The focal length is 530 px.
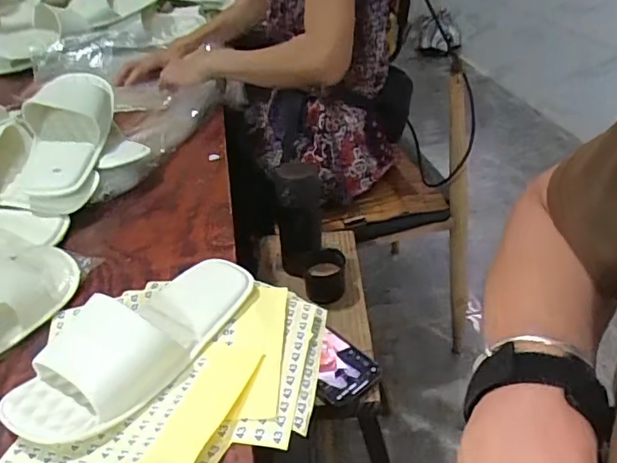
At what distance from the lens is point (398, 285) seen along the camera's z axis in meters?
1.53

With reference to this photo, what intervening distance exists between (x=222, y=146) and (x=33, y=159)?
0.26 m

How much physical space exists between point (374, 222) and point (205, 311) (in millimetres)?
592

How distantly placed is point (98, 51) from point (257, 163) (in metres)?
0.47

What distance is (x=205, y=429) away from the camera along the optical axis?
0.40 meters

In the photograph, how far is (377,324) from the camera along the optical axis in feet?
4.73

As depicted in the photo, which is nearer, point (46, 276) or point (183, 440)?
point (183, 440)

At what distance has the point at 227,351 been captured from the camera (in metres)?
0.47

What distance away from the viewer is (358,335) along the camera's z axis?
2.429 feet

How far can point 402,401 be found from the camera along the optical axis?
47.21 inches

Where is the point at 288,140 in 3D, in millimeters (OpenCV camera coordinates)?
(-41, -190, 1113)

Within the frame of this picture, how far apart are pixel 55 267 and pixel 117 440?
0.746ft

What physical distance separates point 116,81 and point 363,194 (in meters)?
0.57

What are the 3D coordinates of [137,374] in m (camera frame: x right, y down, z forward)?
(-0.135, 0.113, 0.422)

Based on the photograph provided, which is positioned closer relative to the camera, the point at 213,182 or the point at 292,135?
the point at 213,182

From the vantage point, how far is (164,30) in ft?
4.29

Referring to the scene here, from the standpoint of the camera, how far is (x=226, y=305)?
0.51 metres

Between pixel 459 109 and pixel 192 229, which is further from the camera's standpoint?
pixel 459 109

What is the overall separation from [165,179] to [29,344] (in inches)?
11.85

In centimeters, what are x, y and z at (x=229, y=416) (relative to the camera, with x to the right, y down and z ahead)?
(-6.0, 14.2, 41.0)

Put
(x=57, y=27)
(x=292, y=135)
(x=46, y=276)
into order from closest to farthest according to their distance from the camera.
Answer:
(x=46, y=276)
(x=292, y=135)
(x=57, y=27)

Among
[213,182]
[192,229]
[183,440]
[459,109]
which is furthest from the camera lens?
[459,109]

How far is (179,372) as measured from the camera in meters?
0.45
